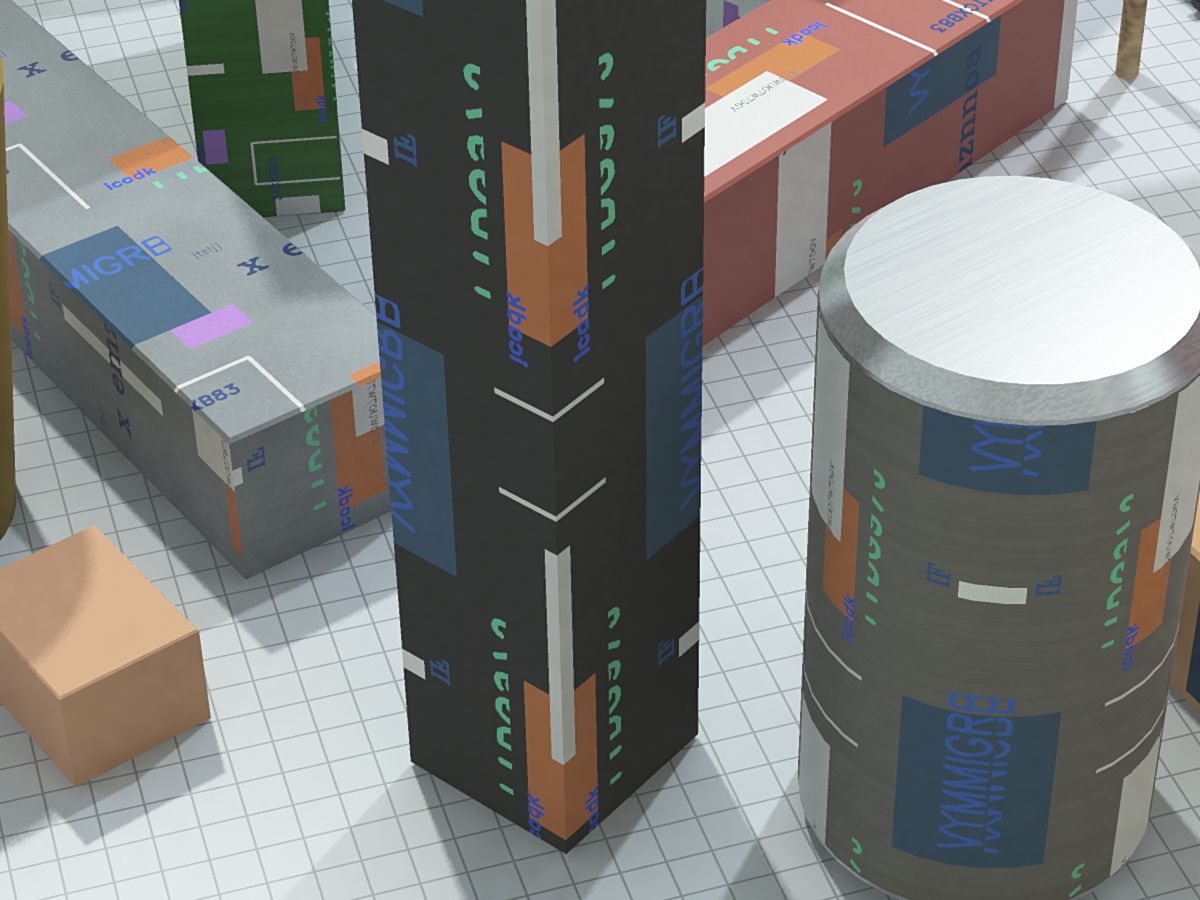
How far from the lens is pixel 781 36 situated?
0.686 m

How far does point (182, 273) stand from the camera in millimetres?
620

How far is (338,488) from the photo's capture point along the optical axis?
602 mm

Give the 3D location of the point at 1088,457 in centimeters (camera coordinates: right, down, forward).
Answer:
(7.7, 0.1, 45.4)

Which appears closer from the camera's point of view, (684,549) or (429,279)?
(429,279)

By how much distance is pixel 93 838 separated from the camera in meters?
0.544

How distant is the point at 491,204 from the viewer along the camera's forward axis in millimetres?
455

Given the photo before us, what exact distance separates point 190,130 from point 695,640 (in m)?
0.252

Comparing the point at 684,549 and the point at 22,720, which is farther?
the point at 22,720

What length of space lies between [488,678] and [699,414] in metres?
0.062

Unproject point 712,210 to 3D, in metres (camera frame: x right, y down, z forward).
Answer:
(0.025, -0.053, 0.638)

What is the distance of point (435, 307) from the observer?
0.478 m

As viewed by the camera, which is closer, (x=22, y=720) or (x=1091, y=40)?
(x=22, y=720)

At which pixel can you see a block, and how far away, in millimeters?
[95,657], 547 millimeters

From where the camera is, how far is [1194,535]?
0.552 metres

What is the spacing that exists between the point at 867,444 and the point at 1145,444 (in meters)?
0.044

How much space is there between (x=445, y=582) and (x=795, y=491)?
4.89 inches

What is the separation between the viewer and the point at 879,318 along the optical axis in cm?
46.3
